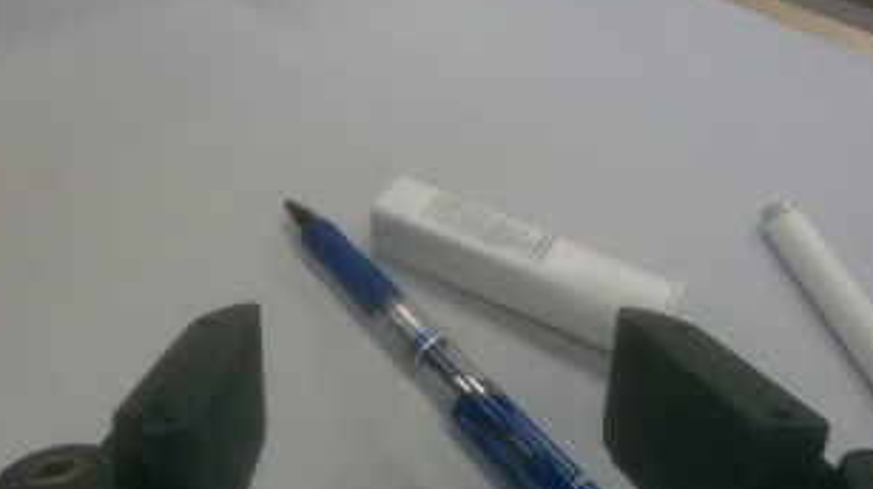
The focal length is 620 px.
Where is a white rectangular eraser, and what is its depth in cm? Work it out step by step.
Location: (518, 260)
Endpoints: (504, 306), (534, 229)
Apparent size = sqrt((534 - 504)^2 + (306 - 229)^2) = 83 px
Actual size: about 2.3 cm
Depth = focal length * actual size / apparent size = 620 * 2.3 / 83 = 17.2 cm
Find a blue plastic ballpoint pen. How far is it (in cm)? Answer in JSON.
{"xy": [462, 396], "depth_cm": 15.5}
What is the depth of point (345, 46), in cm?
28.7
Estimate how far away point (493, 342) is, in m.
0.178
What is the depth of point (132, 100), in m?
0.247
